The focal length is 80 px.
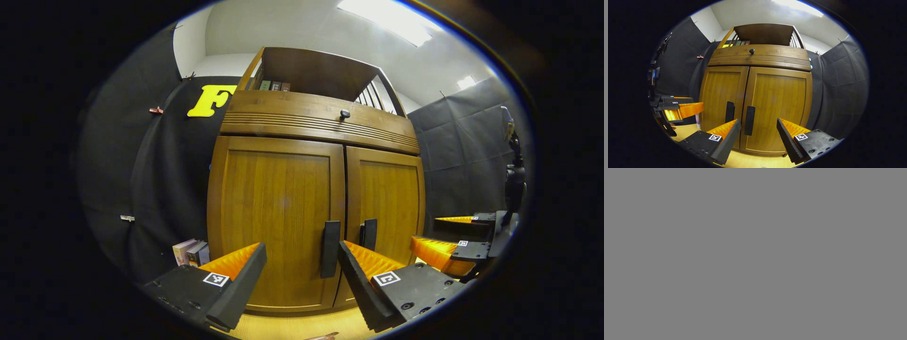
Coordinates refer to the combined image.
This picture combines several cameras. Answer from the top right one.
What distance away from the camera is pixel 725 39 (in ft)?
1.552

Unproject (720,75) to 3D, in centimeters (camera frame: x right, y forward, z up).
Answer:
(-18.1, 33.0, 5.5)

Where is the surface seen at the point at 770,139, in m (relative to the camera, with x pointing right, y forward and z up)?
(0.050, 0.235, -0.254)

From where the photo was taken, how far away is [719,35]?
1291 mm

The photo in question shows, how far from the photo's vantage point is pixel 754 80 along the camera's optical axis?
0.982 feet

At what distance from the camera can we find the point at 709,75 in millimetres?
342

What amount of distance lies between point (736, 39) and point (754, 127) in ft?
2.959

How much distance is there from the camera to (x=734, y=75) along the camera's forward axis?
12.60 inches

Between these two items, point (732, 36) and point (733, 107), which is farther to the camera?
point (732, 36)

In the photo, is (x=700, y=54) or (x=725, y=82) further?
(x=700, y=54)

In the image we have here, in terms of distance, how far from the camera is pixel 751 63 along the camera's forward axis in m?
0.319

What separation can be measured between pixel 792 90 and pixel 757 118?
0.601ft

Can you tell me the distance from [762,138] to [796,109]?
195 millimetres

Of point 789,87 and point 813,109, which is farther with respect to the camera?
point 813,109

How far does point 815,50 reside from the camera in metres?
1.020

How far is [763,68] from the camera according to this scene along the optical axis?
0.996 feet

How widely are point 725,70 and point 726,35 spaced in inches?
18.86
